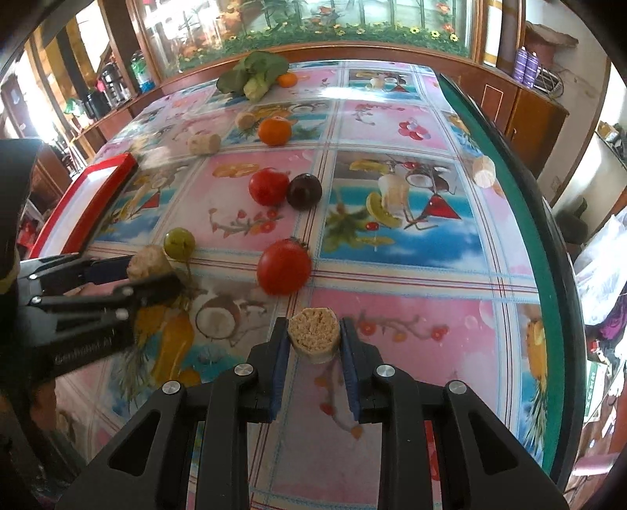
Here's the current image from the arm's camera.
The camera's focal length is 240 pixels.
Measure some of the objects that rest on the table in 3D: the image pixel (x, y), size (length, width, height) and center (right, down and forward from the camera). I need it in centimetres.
- red tomato: [284, 267], [3.0, 2.4, 2.7], [-1.6, 1.1, 13.8] cm

